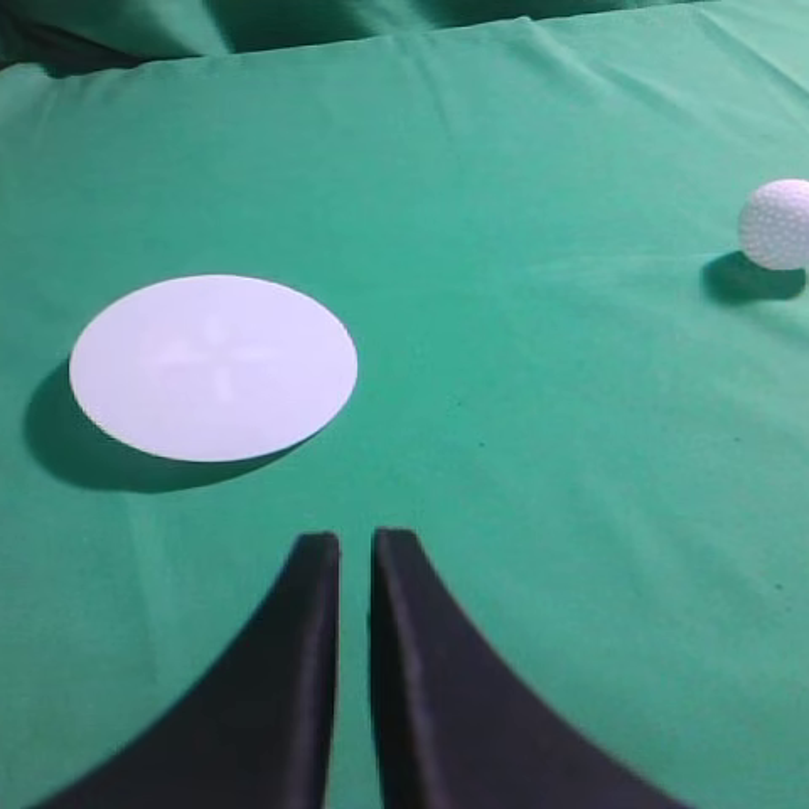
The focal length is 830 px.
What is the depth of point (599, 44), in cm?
61.5
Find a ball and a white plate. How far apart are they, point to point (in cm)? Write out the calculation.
Ball: pixel (786, 223), depth ≈ 35.2 cm
White plate: pixel (213, 368), depth ≈ 34.7 cm
Offset across the image ≈ 24.9 cm
Depth offset = 35.2 − 34.7 = 0.5 cm
Straight-line distance = √(offset across the image² + depth offset²) = √(24.9² + 0.5²) = 24.9 cm
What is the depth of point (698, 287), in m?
0.37
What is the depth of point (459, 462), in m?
0.30
